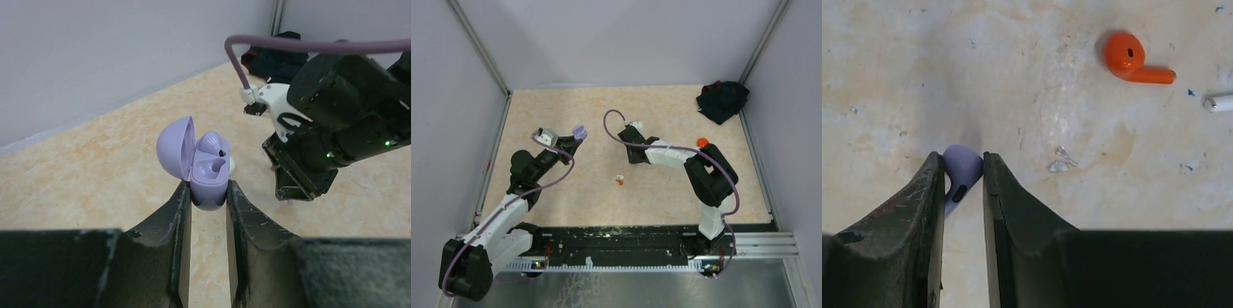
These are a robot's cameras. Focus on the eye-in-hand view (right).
Query: Along the tool's pointing axis, how far past the tip is the orange earbud at (1132, 58) in mm?
Result: 29 mm.
Query: Depth reading at the purple earbud at (961, 166) in mm?
Result: 136 mm.
Query: If I wanted my jaws lined up with the purple earbud at (961, 166), how far would I slide sideways in mm?
Result: Left by 2 mm.
